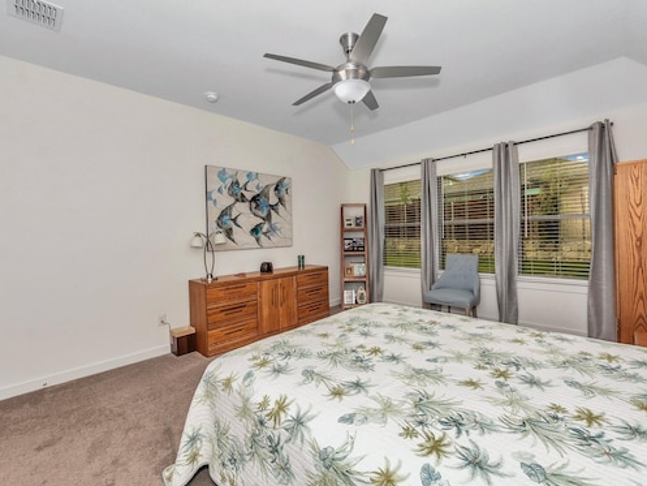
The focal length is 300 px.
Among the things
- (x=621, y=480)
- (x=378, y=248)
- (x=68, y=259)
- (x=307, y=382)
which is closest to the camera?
(x=621, y=480)

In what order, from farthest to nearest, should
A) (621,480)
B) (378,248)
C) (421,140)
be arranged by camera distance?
(378,248), (421,140), (621,480)

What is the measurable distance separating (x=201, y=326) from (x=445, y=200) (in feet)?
11.5

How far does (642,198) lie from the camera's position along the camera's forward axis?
2.03 meters

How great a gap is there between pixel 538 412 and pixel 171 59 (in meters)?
3.29

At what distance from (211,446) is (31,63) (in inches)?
131

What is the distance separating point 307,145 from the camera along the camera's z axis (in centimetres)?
469

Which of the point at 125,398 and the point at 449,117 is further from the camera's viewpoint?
the point at 449,117

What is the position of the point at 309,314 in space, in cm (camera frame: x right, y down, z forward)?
(-18, 98, 423)

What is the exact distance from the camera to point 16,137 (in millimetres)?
2587

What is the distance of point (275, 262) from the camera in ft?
14.3

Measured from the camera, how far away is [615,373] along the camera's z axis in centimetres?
128

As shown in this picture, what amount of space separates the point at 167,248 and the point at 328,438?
2960 millimetres

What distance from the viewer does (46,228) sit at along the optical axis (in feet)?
8.91

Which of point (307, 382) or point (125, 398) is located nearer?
point (307, 382)

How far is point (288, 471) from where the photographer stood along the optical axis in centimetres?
112

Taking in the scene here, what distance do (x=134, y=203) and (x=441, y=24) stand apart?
3.16 meters

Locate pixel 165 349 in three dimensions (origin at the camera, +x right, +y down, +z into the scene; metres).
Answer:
(-1.67, 1.14, 3.36)

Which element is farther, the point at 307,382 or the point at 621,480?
the point at 307,382

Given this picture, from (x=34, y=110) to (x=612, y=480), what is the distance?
13.4 ft

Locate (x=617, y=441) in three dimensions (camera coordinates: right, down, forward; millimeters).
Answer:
(871, 583, 870)

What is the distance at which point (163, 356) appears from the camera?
330 cm

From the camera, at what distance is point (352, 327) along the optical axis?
2063 mm
